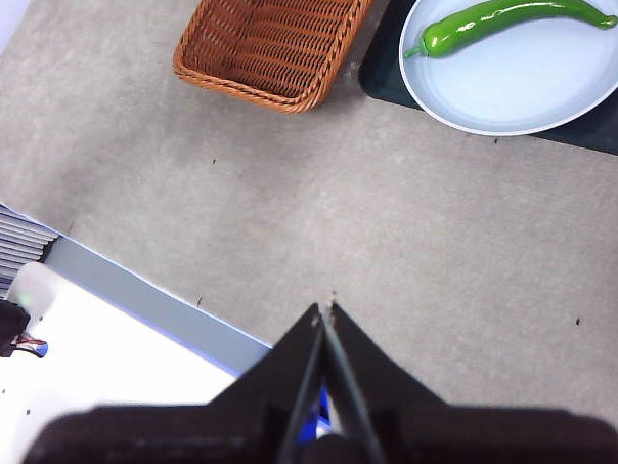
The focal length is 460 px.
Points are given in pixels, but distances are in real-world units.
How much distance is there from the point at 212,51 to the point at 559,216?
397mm

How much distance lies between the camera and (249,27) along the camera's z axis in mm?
541

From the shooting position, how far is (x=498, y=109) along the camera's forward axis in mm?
409

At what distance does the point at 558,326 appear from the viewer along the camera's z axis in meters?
0.354

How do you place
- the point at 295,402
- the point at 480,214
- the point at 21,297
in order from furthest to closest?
1. the point at 21,297
2. the point at 480,214
3. the point at 295,402

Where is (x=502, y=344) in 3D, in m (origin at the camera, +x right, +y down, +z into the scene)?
(0.155, 0.090, 0.365)

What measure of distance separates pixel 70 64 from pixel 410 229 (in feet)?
1.840

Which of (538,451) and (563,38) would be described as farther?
(563,38)

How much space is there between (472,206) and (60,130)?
0.553m

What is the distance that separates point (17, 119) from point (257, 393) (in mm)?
761

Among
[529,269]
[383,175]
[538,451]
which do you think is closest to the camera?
[538,451]

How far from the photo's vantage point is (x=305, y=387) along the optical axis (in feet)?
0.298

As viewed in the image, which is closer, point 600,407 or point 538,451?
point 538,451

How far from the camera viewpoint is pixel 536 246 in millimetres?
374

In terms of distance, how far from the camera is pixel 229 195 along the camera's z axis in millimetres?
506

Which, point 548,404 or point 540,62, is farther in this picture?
point 540,62

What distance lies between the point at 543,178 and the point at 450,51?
14.7 cm

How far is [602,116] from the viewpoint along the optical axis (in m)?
0.376

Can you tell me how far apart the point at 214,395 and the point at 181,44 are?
0.368 meters

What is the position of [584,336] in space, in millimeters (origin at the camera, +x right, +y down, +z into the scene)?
(209, 79, 345)

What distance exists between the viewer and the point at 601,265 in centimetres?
35.3

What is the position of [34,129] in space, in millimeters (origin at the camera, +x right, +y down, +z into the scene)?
(-389, -145, 668)

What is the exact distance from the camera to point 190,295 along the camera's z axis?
492 mm
